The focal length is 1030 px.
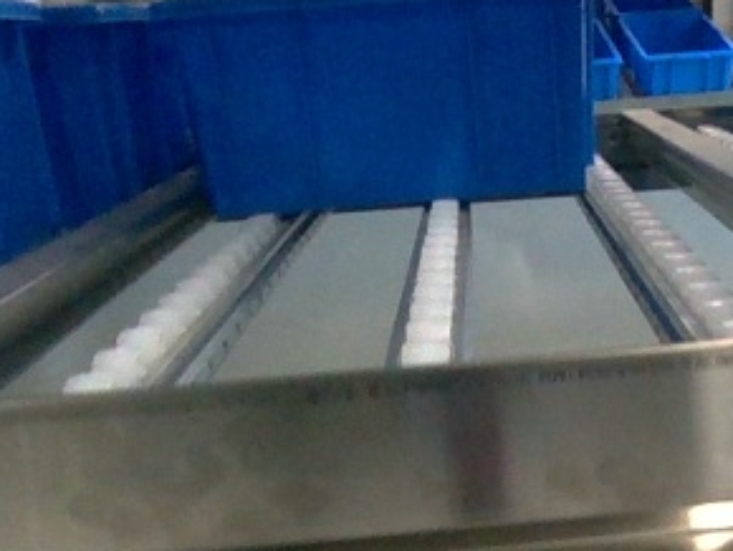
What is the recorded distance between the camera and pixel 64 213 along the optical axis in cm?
81.9

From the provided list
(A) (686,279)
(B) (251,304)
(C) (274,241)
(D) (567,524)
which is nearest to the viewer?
(D) (567,524)

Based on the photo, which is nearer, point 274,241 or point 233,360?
point 233,360

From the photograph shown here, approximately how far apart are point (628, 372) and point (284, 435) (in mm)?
124

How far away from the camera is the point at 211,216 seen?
903 millimetres

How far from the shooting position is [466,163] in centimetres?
86.3

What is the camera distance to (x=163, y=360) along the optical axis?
0.536 meters

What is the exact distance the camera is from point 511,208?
86.8cm

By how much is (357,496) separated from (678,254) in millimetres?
321

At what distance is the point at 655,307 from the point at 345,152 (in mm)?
368

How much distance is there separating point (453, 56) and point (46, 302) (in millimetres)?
371

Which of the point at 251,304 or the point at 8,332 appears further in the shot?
the point at 251,304

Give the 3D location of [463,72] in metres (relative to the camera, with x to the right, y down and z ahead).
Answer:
(0.079, -0.160, 0.838)

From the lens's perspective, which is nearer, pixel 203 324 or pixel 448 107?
pixel 203 324

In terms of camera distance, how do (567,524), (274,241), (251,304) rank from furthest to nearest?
(274,241) > (251,304) > (567,524)

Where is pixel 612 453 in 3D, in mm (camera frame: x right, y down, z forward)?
(89, 64, 363)

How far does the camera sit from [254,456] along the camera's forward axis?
1.224 ft

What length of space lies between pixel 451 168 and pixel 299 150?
0.122 metres

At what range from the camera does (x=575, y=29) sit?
0.820 metres

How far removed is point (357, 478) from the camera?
373mm

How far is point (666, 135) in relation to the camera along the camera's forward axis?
3.195 ft

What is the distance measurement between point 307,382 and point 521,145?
53.8cm

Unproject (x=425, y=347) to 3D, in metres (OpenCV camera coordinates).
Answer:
(0.027, 0.032, 0.464)
